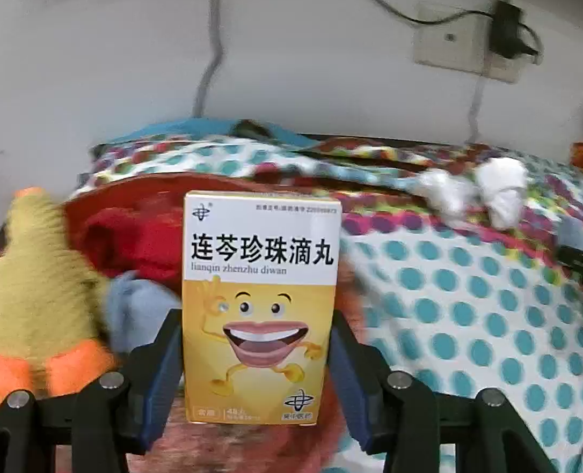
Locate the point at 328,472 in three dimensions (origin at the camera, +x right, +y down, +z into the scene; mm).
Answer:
(27, 145, 165)

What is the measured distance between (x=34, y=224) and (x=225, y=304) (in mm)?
211

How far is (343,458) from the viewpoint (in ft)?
0.56

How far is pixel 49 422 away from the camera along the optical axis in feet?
0.18

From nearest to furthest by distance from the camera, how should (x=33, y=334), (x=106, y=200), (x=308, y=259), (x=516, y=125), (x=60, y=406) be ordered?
(x=60, y=406)
(x=308, y=259)
(x=33, y=334)
(x=106, y=200)
(x=516, y=125)

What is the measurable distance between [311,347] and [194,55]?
402 millimetres

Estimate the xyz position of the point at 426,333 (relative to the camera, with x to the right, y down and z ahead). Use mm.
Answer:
(108, 76, 237)

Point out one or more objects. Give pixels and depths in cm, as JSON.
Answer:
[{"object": "spotted tabletop", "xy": [465, 330], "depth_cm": 23.7}, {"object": "red basket", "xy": [207, 470], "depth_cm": 16.2}, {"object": "yellow box", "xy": [261, 309], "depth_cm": 10.7}, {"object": "duck", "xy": [24, 303], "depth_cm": 15.6}]

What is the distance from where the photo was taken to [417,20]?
1.070 ft

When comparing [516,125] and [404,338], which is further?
[516,125]

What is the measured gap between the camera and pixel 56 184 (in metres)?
0.52

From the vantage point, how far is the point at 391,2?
12.41 inches

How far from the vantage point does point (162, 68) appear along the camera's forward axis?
382mm

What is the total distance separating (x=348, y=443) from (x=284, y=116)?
0.40 m

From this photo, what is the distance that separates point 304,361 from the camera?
110 mm

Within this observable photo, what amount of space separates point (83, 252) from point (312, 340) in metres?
0.20

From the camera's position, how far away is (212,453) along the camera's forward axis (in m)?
0.17

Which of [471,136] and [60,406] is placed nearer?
[60,406]
